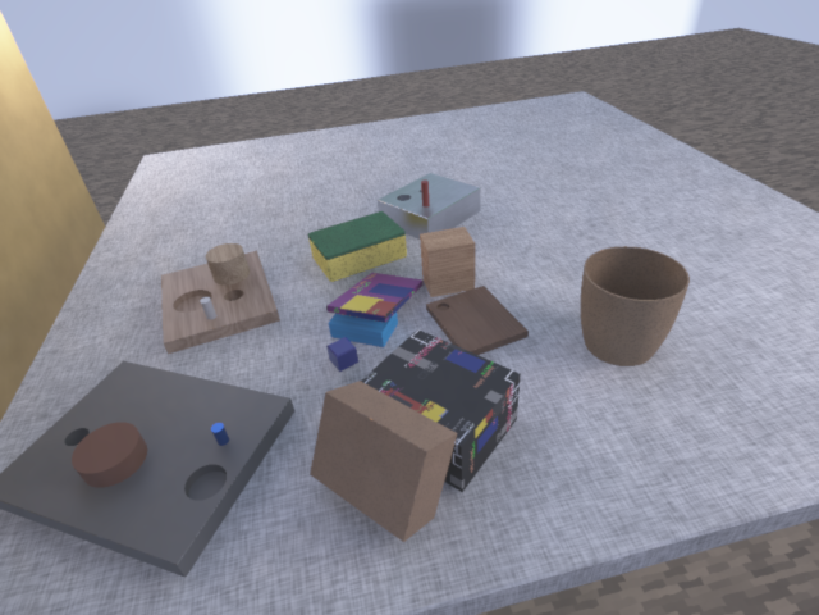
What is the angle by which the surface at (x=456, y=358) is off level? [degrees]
Around 0°
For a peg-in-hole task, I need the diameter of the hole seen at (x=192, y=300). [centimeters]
Around 4.4 centimeters
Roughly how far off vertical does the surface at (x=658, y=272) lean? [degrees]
Around 2°
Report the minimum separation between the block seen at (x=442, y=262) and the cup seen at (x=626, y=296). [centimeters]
Around 12.6 centimeters
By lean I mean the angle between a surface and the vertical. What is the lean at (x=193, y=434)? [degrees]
Around 90°
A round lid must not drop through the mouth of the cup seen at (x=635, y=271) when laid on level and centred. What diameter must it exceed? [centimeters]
Around 8.4 centimeters
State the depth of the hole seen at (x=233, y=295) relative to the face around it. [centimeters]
Around 1.2 centimeters
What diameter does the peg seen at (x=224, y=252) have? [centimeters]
Around 4.4 centimeters
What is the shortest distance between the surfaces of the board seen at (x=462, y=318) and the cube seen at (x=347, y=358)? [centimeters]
Around 9.5 centimeters
